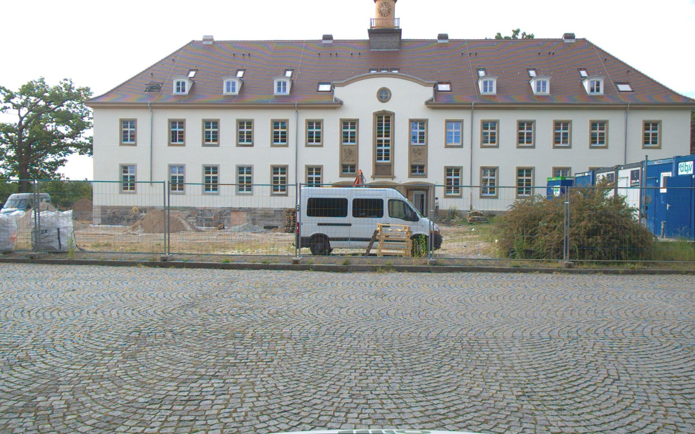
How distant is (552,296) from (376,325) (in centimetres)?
394

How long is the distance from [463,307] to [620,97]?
4584 centimetres

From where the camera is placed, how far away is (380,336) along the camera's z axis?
697 centimetres

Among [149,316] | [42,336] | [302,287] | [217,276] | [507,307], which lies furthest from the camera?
[217,276]

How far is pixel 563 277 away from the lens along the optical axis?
13.2 meters

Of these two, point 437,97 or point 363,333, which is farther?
point 437,97

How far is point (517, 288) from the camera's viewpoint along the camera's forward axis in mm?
10804

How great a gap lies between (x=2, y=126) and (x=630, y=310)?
86.7 meters

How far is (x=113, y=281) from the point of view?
38.0ft

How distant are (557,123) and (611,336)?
4476 cm

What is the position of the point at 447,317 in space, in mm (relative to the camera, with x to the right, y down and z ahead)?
(1311, 1380, 8158)

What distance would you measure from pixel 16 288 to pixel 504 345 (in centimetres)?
877

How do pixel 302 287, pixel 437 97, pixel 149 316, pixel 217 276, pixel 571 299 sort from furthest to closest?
pixel 437 97
pixel 217 276
pixel 302 287
pixel 571 299
pixel 149 316

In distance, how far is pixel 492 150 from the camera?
48.7 meters

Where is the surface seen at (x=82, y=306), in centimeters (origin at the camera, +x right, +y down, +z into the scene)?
(-404, 132, 871)

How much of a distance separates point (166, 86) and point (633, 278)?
47.1 m

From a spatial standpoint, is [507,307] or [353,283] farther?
[353,283]

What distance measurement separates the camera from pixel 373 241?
17932 millimetres

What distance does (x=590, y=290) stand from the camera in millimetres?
10714

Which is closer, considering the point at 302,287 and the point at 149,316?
the point at 149,316

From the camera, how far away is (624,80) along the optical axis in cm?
5049

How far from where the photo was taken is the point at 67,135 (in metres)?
75.1

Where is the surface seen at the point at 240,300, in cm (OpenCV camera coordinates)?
(-182, 133, 944)
